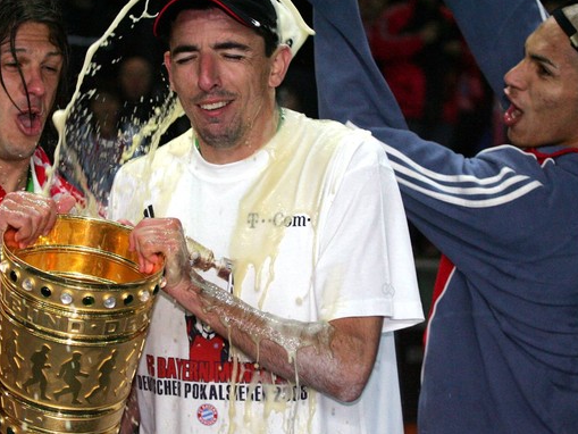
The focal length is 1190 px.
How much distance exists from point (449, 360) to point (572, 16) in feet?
3.58

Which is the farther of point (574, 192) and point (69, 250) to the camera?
point (574, 192)

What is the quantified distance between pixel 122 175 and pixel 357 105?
737mm

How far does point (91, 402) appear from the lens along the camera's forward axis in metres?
2.51

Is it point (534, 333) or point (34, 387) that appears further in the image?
point (534, 333)

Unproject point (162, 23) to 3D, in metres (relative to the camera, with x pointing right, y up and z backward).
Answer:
(-0.32, 0.49, -2.96)

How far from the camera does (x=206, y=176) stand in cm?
297

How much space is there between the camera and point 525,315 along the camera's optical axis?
3551 mm

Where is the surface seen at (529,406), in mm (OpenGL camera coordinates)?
(707, -556, -3574)

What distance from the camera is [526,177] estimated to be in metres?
3.51

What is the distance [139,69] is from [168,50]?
5.77ft

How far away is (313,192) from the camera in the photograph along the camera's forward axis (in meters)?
2.85

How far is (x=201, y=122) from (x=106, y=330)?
0.68 m

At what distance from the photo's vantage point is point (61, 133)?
309cm

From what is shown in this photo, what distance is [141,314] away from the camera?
251 cm

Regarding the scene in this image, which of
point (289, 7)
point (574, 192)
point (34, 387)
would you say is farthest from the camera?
point (574, 192)

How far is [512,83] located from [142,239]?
1542 millimetres

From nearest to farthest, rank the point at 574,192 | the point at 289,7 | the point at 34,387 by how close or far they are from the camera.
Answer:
1. the point at 34,387
2. the point at 289,7
3. the point at 574,192

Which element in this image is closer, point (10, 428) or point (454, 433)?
point (10, 428)

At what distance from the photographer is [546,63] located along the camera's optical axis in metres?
3.60

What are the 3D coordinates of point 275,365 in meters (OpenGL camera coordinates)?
(-0.03, -0.34, -2.74)

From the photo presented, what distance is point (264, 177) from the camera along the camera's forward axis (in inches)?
115

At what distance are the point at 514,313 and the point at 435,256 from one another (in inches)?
189
